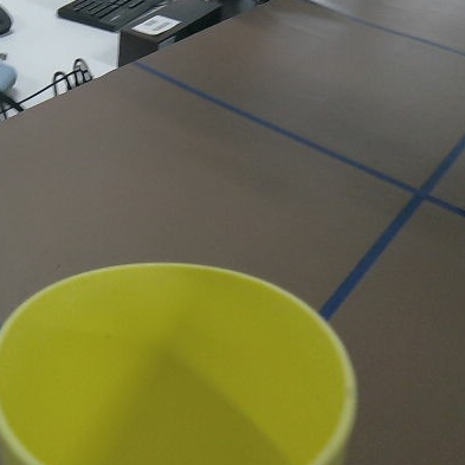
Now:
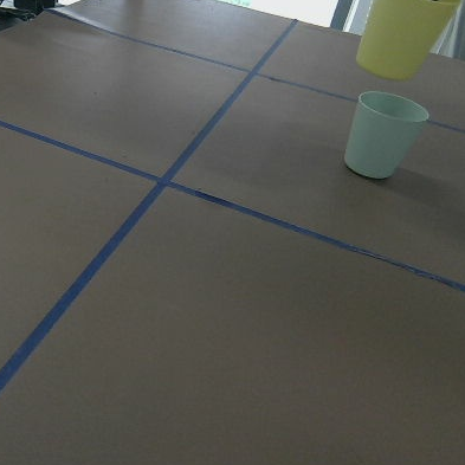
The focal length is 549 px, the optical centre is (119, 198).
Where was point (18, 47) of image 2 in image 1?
[256, 33]
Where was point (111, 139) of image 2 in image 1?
[361, 140]
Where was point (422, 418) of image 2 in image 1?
out of view
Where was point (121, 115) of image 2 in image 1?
[369, 114]
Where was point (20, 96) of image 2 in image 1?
[263, 87]
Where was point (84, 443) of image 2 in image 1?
[356, 461]
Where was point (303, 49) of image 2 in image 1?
out of view
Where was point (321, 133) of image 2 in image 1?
out of view
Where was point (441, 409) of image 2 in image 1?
out of view
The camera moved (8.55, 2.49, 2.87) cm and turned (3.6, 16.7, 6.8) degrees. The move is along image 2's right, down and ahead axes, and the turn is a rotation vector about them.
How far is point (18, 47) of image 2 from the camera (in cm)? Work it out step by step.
Same point in image 1: (256, 33)
Lens distortion: small
Without the rotation = (256, 33) rotated by (-3.6, -16.7, -6.8) degrees = (75, 68)
Parallax in x = 75 − 18 = 57 px
Pixels from centre = 75 − 119 = -44 px
Depth = (focal length × move right − pixels from centre × move ahead) / parallax = (549 × 8.55 − (-44) × 2.87) / 57 = (4693.95 − (-126.28)) / 57 = 4820.23 / 57 = 84.6 cm
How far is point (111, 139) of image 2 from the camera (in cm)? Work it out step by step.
Same point in image 1: (361, 140)
Lens distortion: small
Without the rotation = (361, 140) rotated by (-3.6, -16.7, -6.8) degrees = (181, 161)
Parallax in x = 181 − 111 = 70 px
Pixels from centre = 181 − 119 = 62 px
Depth = (focal length × move right − pixels from centre × move ahead) / parallax = (549 × 8.55 − 62 × 2.87) / 70 = (4693.95 − 177.94) / 70 = 4516.01 / 70 = 64.5 cm
